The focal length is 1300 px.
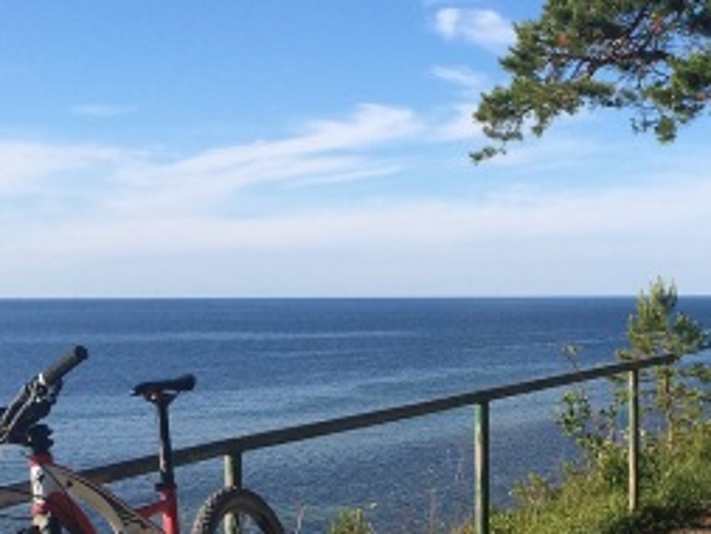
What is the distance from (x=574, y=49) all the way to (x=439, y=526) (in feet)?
21.3

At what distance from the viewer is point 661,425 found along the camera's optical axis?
530 inches

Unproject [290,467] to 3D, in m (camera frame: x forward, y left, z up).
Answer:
(25.64, 1.25, -3.96)

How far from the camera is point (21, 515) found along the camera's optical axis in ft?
13.8

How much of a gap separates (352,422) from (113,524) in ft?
6.23

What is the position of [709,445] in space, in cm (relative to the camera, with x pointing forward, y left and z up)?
(1114, -313, -158)

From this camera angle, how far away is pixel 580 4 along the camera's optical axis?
1308 centimetres

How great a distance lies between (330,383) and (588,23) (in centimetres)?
4920

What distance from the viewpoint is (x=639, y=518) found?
8.52 metres

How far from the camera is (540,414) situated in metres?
33.0

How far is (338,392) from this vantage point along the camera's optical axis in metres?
54.9

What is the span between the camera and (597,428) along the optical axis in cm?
1352

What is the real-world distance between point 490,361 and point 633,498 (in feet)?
225

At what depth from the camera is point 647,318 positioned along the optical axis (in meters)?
24.5

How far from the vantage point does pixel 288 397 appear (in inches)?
2061

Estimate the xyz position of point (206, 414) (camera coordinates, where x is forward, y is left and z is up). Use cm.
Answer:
(4264, 475, -479)
